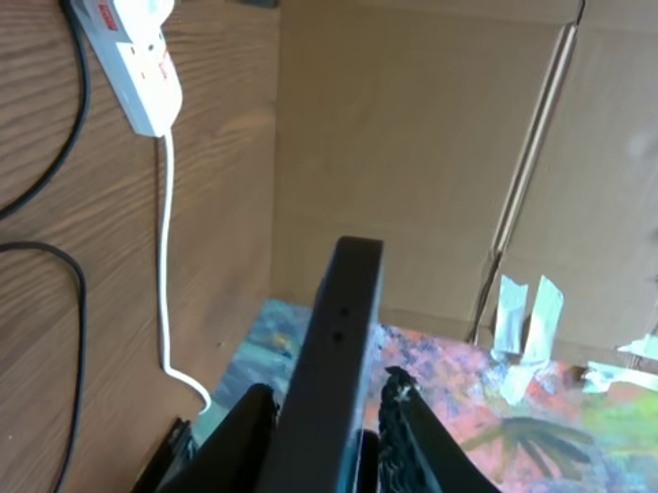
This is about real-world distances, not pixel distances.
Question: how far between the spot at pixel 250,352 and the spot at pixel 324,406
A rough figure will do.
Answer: 107 centimetres.

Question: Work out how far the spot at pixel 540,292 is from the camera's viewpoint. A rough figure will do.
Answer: 87 centimetres.

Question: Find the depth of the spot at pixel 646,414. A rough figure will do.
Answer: 96 centimetres.

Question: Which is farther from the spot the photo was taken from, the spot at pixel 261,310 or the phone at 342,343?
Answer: The spot at pixel 261,310.

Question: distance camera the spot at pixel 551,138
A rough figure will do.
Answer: 73 centimetres.

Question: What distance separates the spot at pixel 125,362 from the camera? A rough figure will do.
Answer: 46 centimetres.

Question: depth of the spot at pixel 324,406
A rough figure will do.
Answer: 7 centimetres.

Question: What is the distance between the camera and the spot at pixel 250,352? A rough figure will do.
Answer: 110 centimetres.

